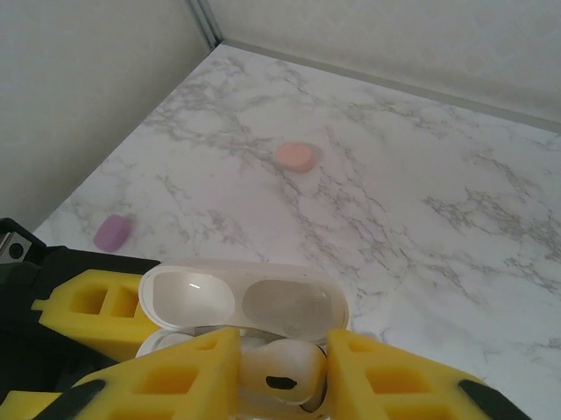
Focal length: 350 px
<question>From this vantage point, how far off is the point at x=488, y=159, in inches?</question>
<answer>18 in.</answer>
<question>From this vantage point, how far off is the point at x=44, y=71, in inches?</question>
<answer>23 in.</answer>
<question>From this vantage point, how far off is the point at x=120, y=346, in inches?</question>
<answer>4 in.</answer>
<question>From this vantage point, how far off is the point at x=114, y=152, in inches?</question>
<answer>27 in.</answer>
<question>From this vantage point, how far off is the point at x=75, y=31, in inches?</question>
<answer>24 in.</answer>
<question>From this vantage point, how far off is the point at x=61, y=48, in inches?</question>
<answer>23 in.</answer>
